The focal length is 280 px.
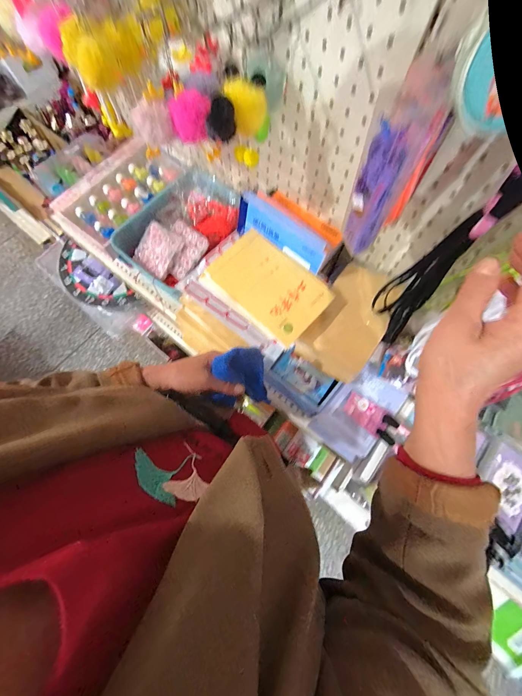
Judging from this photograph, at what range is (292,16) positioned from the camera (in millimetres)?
325

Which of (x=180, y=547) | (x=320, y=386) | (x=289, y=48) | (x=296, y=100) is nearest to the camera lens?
(x=180, y=547)

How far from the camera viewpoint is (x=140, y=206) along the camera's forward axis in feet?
2.037

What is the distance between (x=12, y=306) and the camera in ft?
4.794

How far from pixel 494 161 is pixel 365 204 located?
0.532 feet

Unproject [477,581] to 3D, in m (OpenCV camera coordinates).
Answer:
(0.168, 0.181, 0.217)

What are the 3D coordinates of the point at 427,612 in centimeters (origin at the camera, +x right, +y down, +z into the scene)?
(13.2, 20.9, 22.1)

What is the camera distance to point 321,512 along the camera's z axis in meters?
0.732

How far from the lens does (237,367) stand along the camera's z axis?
39.5 centimetres

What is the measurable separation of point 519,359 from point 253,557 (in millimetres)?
220

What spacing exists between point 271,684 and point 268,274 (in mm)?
442

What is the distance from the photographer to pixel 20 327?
1419mm

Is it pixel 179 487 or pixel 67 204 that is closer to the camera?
pixel 179 487

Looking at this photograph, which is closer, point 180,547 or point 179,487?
point 180,547

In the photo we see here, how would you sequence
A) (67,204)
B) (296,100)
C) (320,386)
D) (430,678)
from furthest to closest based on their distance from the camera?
(67,204)
(320,386)
(296,100)
(430,678)

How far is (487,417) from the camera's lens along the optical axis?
51.1 cm

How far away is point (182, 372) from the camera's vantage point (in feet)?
1.271

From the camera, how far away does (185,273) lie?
560 mm

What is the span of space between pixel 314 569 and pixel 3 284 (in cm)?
201.9

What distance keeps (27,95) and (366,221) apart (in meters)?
0.933

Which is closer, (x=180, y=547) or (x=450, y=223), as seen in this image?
(x=180, y=547)

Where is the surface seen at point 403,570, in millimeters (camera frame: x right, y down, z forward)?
(120, 187, 234)

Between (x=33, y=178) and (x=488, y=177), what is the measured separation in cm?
85.3
